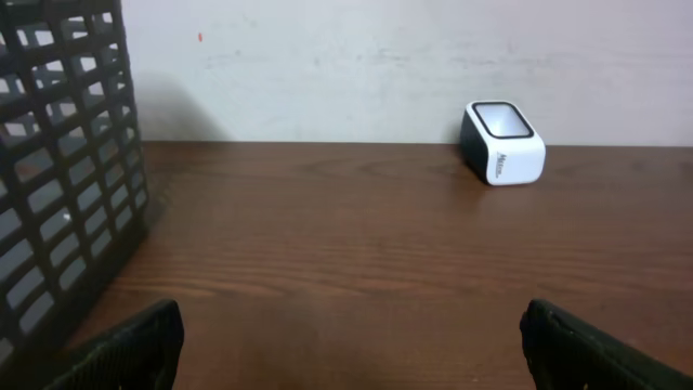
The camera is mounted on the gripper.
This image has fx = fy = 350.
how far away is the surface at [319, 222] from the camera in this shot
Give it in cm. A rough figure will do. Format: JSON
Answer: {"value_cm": 42}
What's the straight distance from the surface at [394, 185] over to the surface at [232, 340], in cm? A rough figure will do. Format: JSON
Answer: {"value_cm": 30}
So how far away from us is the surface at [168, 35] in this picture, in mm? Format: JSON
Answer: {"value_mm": 532}
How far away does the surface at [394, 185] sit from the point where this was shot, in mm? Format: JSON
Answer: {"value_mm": 498}
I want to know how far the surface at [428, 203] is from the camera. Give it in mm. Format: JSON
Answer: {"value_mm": 460}
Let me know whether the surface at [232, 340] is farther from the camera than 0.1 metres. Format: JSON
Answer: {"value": true}
